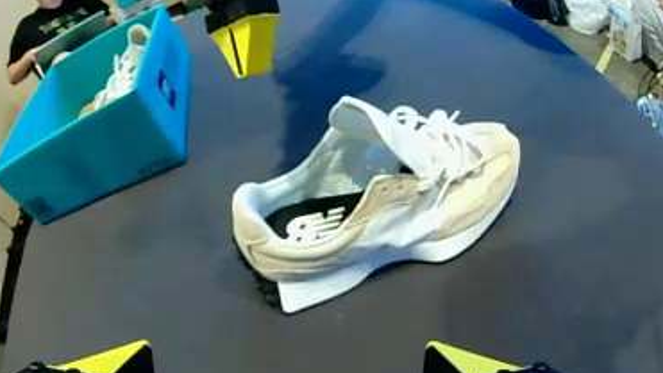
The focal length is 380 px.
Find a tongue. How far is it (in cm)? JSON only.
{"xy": [369, 116], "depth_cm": 25.1}
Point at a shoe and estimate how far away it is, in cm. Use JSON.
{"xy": [404, 186], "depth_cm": 27.2}
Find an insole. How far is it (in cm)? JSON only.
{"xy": [308, 222], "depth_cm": 33.7}
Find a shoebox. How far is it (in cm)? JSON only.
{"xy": [63, 159], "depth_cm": 47.1}
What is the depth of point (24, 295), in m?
0.474
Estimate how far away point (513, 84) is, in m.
0.437
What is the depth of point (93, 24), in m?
1.343
